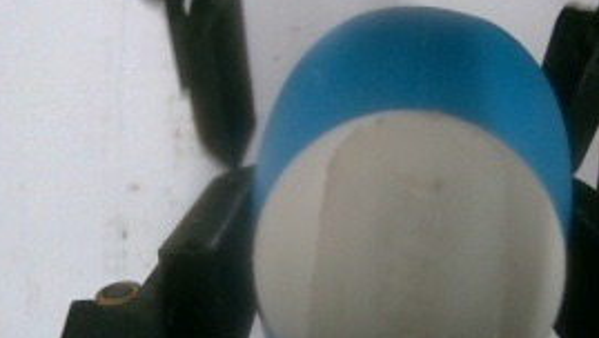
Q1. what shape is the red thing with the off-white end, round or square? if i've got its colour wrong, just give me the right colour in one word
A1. blue

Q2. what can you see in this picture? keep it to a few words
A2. a blue and off-white rounded object, black gripper parts, a white surface

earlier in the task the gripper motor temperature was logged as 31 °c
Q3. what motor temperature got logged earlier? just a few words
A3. 31 °c

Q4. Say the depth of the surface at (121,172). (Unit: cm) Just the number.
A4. 32.2

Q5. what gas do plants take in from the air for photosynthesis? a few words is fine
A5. carbon dioxide

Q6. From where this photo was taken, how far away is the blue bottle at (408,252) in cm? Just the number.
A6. 6.6

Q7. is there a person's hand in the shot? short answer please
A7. no, no hand in view

